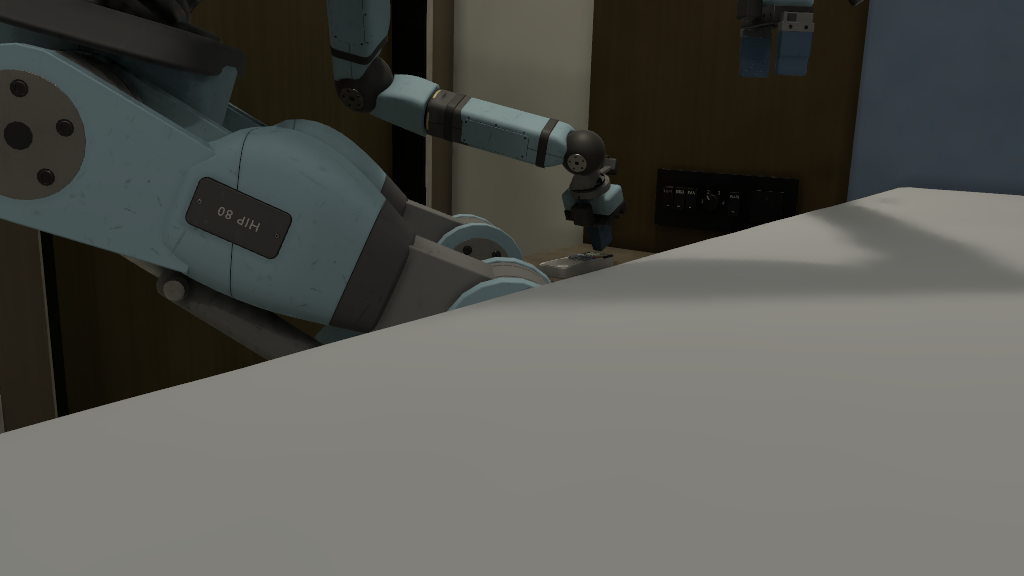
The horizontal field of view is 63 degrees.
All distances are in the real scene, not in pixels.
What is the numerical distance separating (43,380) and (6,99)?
732mm

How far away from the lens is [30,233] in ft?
4.069

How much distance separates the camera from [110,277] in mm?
1448

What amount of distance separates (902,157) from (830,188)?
5.72 inches

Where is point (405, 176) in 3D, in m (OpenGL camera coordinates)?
(-0.247, 0.259, -1.941)

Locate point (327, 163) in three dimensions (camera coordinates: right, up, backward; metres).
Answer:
(-0.163, 0.110, -0.740)

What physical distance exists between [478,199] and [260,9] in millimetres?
624

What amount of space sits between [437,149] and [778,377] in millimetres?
1645

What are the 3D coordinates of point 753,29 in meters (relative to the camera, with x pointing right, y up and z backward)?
(0.322, 0.344, -1.115)

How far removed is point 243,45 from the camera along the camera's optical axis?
5.215 ft

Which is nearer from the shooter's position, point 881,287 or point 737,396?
point 737,396

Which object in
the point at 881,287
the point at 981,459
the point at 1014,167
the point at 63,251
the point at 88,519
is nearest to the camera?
the point at 88,519

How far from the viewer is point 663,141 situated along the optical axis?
1.630 m

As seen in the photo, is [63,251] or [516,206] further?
[516,206]

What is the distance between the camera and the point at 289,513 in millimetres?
225

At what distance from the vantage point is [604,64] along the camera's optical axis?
1680mm

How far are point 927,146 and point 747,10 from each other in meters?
0.464

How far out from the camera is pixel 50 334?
128.7 cm

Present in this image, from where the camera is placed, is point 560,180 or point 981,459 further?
point 560,180

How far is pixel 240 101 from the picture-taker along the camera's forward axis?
1.603 m

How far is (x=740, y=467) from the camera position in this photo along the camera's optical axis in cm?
26.1

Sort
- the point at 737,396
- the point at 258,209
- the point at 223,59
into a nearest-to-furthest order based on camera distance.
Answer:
the point at 737,396 → the point at 258,209 → the point at 223,59

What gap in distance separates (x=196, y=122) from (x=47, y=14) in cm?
15.2
